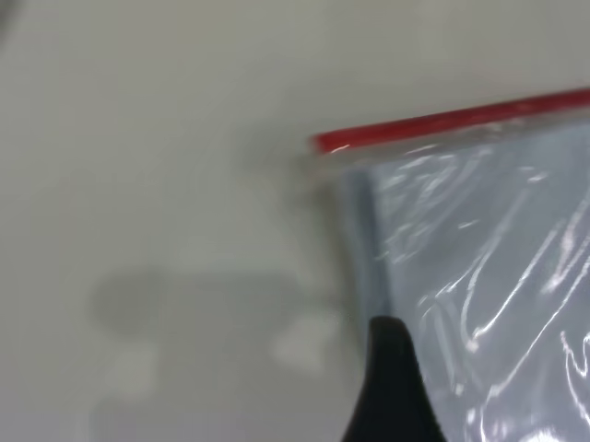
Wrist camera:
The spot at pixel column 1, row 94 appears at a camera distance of 26.7 centimetres.
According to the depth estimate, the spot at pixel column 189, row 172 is 27.4 centimetres from the camera.
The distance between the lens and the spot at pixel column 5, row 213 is 25.9 centimetres.
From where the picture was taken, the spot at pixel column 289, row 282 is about 27.3 centimetres away.
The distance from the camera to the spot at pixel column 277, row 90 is 29.0 centimetres.
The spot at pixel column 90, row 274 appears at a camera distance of 26.0 centimetres.
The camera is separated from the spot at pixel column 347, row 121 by 29.3 centimetres.
